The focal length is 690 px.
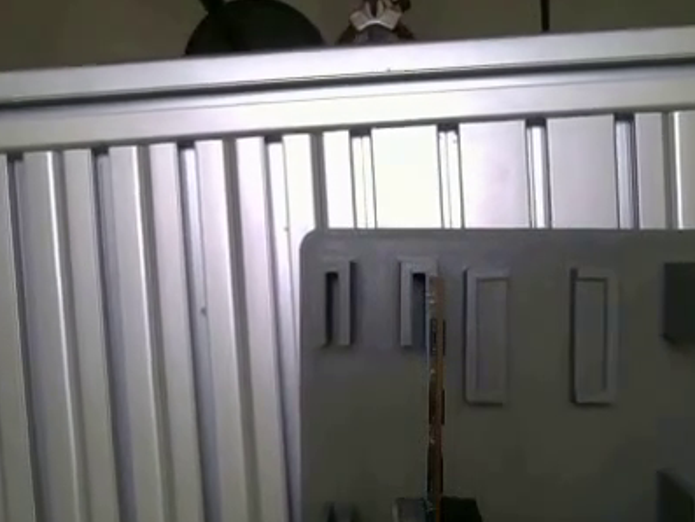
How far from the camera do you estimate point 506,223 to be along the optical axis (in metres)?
0.31

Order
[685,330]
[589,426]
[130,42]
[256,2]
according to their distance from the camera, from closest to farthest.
[685,330] → [589,426] → [256,2] → [130,42]

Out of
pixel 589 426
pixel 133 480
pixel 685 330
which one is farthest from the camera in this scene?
pixel 133 480

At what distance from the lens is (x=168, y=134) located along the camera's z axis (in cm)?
32.2

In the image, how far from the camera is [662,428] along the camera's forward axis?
0.30 m

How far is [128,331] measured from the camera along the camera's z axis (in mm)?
321

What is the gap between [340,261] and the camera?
0.29 m

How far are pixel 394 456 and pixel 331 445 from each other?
0.03 m

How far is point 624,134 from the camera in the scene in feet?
1.02

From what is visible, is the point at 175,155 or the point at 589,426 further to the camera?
the point at 175,155

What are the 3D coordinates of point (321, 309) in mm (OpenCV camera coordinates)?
(-11, 21, 292)

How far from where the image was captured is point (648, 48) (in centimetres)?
30.7

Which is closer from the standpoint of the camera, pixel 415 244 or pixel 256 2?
pixel 415 244

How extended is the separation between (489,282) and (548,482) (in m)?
0.09

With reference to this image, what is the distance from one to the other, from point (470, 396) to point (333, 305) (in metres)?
0.07

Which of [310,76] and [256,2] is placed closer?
[310,76]

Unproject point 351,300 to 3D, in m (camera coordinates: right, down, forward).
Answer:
(0.002, 0.017, 0.294)

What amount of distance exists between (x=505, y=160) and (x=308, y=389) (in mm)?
135

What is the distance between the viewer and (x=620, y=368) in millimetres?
298

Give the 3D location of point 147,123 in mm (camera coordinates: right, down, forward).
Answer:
(-90, -62, 323)

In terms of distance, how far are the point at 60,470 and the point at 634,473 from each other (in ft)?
0.86

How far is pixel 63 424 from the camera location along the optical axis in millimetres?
322

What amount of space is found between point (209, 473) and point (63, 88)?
0.617 ft
